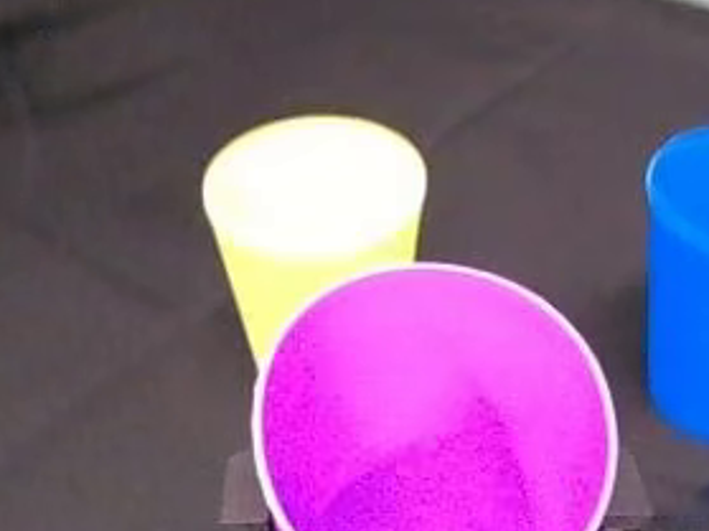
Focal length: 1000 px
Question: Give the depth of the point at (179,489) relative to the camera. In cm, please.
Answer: Its depth is about 31.1 centimeters.

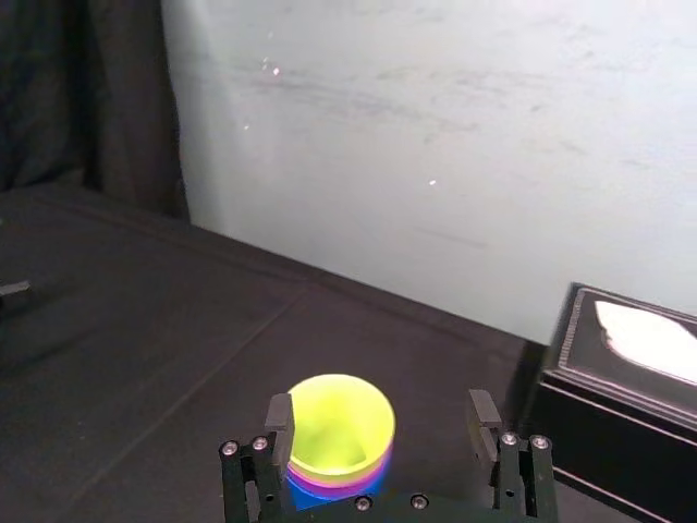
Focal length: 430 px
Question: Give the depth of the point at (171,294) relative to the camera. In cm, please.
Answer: Its depth is about 49.6 centimeters.

